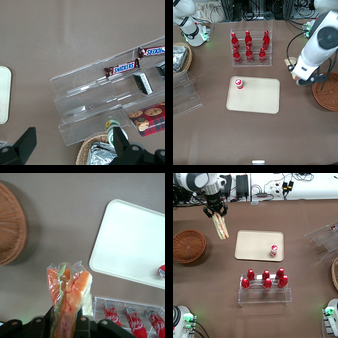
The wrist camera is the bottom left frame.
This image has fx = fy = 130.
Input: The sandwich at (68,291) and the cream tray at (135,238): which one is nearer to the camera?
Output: sandwich
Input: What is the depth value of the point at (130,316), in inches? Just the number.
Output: 21.4
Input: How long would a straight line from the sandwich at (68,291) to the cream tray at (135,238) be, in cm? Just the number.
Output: 40.4
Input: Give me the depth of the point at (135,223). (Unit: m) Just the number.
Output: 0.461
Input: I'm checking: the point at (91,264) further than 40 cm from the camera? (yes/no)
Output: Yes.
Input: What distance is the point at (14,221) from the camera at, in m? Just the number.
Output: 0.451
